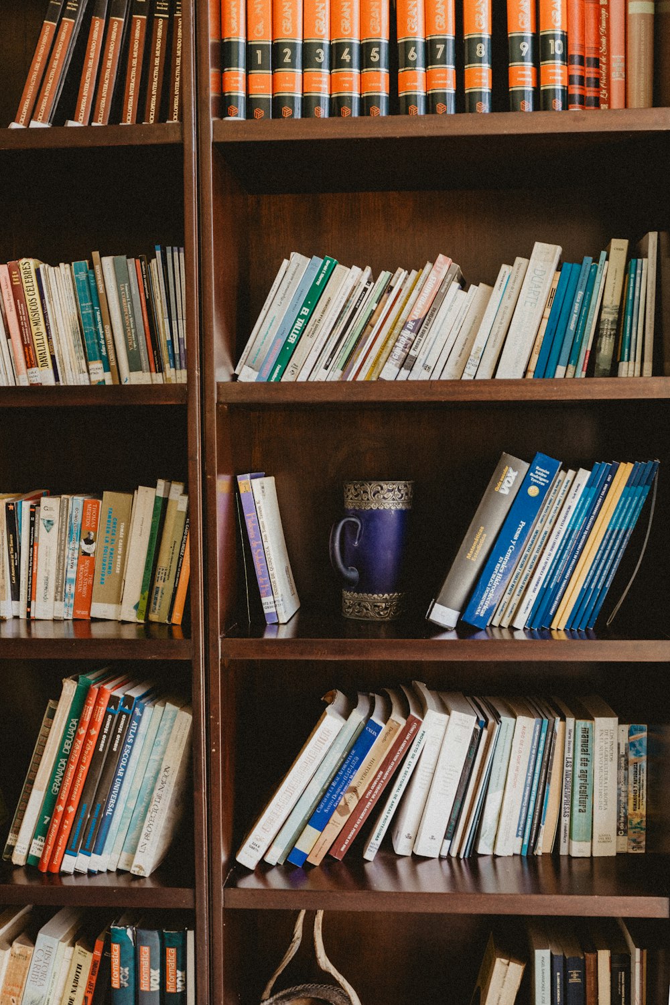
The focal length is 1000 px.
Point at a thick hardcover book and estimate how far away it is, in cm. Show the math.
Position in the image: (478, 542)
Edges: (440, 624), (516, 457)
Size in pixels = √((516 − 440)² + (624 − 457)²) = 183 px
True size ≈ 23.4 cm
Depth = focal length × true size ÷ size in pixels = 1000 × 23.4 ÷ 183 = 127.9 cm
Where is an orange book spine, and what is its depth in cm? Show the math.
Position in the image: (68, 779)
Edges: (41, 872), (94, 687)
Size in pixels = √((94 − 41)² + (872 − 687)²) = 192 px
True size ≈ 24.3 cm
Depth = focal length × true size ÷ size in pixels = 1000 × 24.3 ÷ 192 = 126.6 cm
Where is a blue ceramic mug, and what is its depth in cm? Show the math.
Position in the image: (372, 548)
Edges: (366, 620), (376, 482)
Size in pixels = √((376 − 366)² + (620 − 482)²) = 138 px
True size ≈ 18.2 cm
Depth = focal length × true size ÷ size in pixels = 1000 × 18.2 ÷ 138 = 131.9 cm
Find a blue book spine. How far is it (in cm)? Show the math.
Position in the image: (511, 540)
Edges: (473, 624), (547, 457)
Size in pixels = √((547 − 473)² + (624 − 457)²) = 183 px
True size ≈ 23.2 cm
Depth = focal length × true size ÷ size in pixels = 1000 × 23.2 ÷ 183 = 126.8 cm
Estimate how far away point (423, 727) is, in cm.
127.8
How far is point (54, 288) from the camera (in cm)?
130.4
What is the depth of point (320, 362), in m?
1.28
